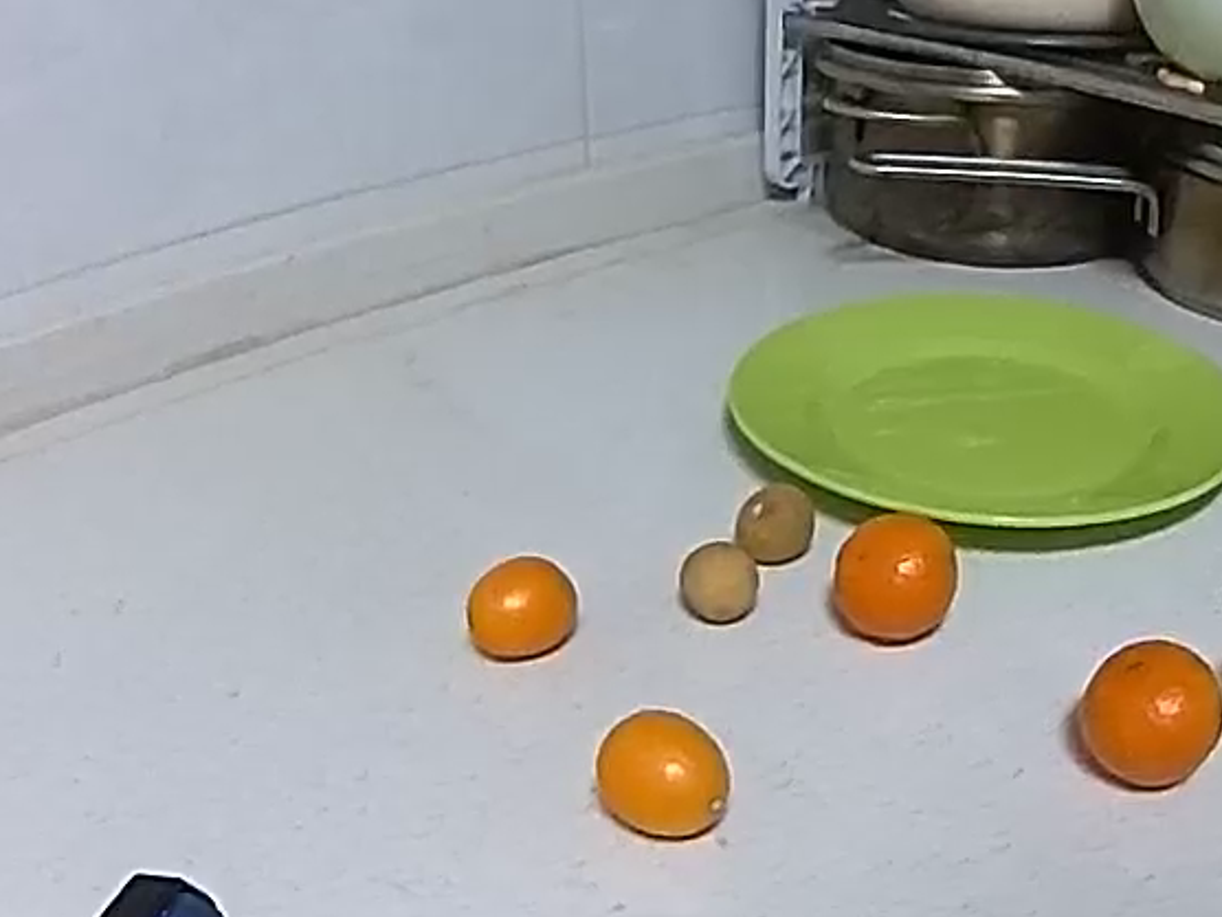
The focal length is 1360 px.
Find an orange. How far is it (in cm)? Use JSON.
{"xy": [1152, 713], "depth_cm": 36.5}
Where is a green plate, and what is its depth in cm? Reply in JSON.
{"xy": [957, 405], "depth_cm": 58.9}
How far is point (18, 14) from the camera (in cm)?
52.4
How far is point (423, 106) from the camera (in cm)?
69.3
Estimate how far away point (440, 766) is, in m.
0.386
